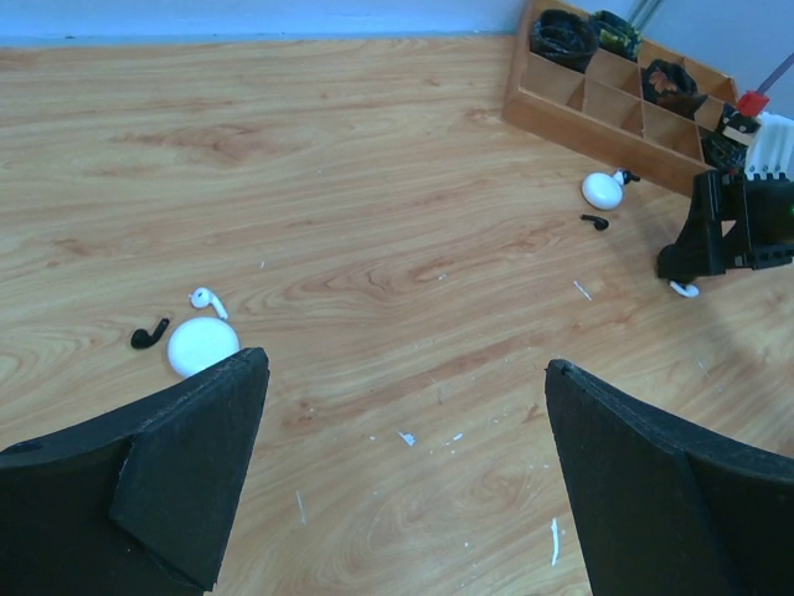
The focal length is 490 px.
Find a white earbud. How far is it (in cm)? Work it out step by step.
Position in the image: (209, 299)
Edges: (190, 294), (224, 307)
Span in the image = √((224 - 190)² + (307 - 294)²) = 36 px
Physical span ≈ 2.8 cm
Distance = focal length · physical span / span in the image = 490 · 2.8 / 36 = 38.1 cm
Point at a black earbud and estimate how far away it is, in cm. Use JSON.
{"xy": [145, 337], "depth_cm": 35.2}
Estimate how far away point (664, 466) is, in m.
0.079
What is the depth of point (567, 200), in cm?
57.0
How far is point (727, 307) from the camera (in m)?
0.557
